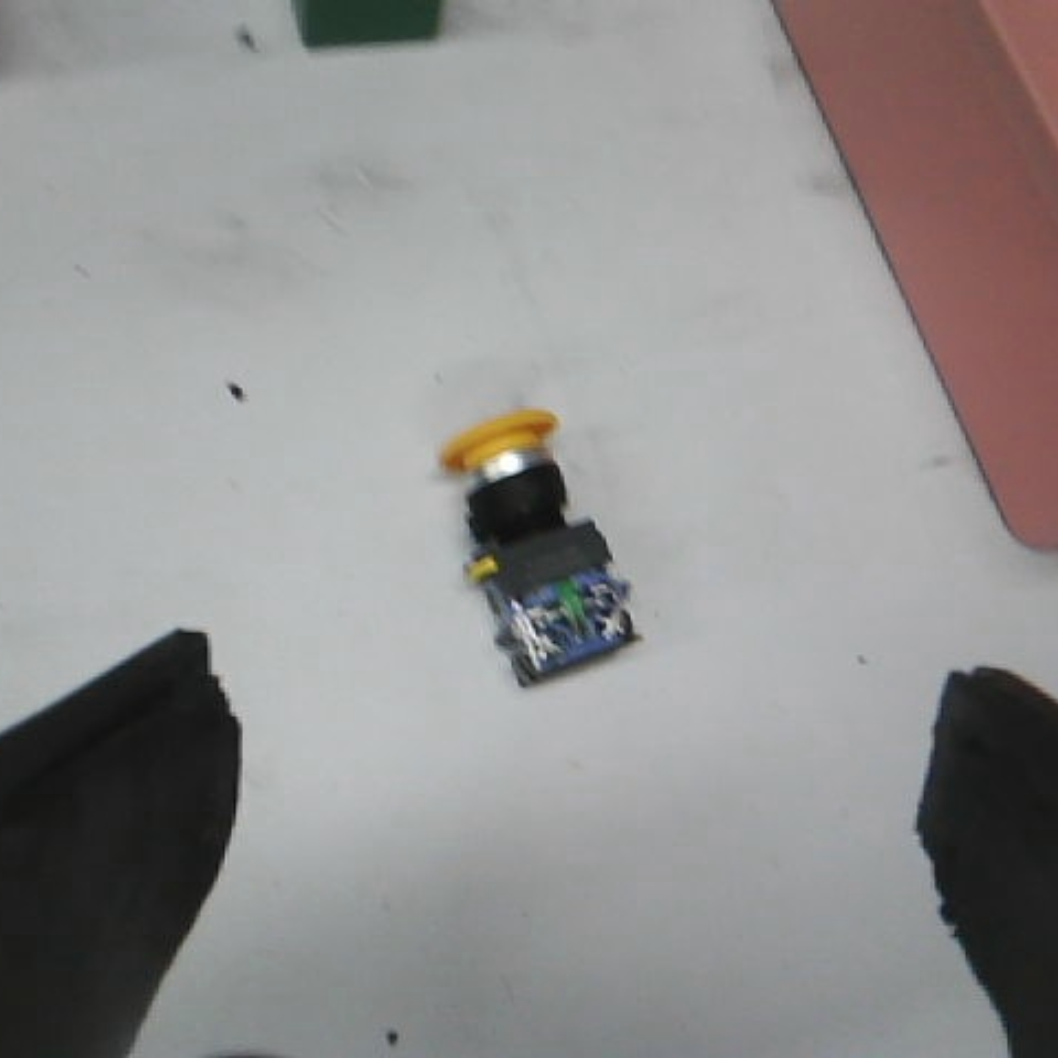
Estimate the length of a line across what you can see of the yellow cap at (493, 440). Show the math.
Physical size ≈ 3.6 cm
Edges: (442, 459), (556, 418)
Apparent size = √((556 - 442)² + (459 - 418)²) = 121 px
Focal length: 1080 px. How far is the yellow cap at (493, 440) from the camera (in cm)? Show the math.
Depth = focal length × physical size / apparent size = 1080 × 3.6 / 121 = 32.1 cm
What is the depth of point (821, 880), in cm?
31.8
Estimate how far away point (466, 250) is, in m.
0.366
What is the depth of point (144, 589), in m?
0.304
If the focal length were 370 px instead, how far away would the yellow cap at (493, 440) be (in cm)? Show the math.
Depth = focal length × physical size / apparent size = 370 × 3.6 / 121 = 11.0 cm
